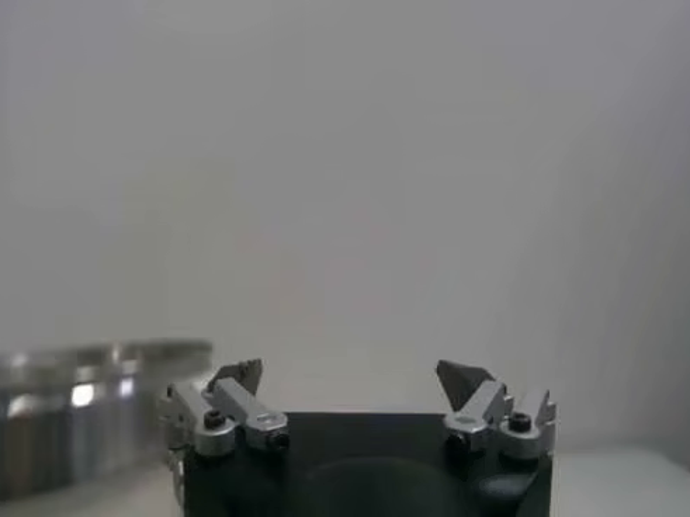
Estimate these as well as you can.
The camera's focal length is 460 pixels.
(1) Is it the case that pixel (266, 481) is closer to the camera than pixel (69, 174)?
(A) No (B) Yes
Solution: (B)
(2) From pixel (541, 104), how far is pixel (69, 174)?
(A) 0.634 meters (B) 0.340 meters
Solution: (A)
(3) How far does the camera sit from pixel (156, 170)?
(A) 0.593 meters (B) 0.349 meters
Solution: (A)
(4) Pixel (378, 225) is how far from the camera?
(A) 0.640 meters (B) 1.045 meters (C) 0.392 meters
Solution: (A)
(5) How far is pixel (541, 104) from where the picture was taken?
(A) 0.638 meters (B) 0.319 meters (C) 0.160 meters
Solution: (A)
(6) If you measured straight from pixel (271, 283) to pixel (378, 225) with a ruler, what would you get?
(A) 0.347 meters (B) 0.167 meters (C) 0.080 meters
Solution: (B)
